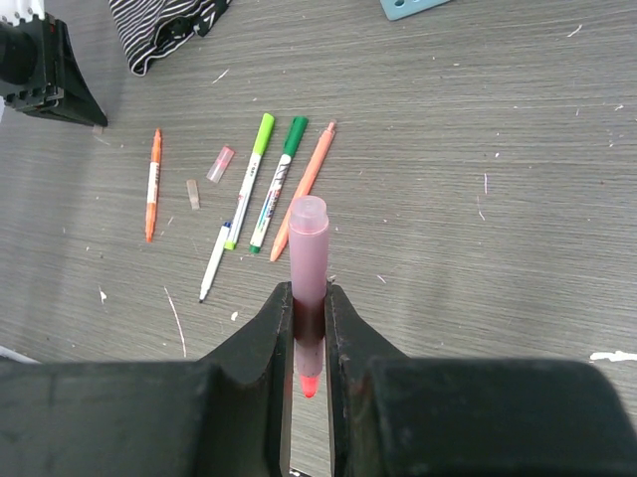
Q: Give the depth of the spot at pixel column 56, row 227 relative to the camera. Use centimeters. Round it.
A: 52 cm
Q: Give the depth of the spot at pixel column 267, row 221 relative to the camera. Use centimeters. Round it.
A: 38 cm
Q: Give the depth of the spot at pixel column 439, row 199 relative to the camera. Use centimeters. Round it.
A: 32 cm
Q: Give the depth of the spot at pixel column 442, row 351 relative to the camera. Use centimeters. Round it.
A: 30 cm
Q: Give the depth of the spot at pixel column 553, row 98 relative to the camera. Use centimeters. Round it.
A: 30 cm
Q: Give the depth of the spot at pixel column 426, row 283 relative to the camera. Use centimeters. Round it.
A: 32 cm
